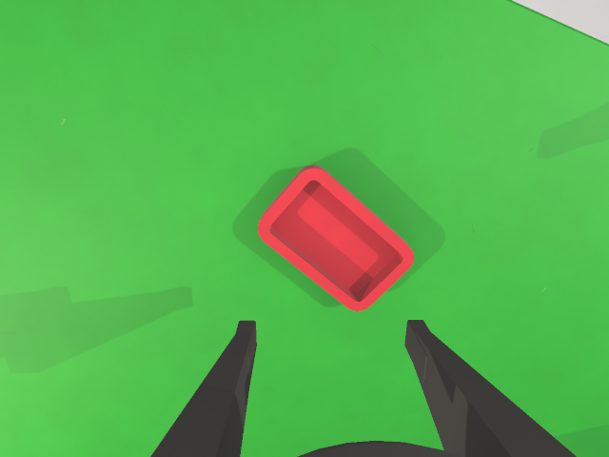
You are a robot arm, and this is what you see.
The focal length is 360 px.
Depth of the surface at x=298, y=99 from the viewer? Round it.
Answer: Roughly 23 cm.
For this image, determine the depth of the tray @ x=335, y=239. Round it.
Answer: Roughly 25 cm.
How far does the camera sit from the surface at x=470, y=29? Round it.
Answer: 22 cm from the camera.
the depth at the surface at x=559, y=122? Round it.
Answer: Close to 24 cm.
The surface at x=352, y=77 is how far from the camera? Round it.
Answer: I'd estimate 23 cm.
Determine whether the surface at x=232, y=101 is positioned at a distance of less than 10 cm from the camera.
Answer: No
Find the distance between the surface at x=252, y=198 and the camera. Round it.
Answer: 25 cm.
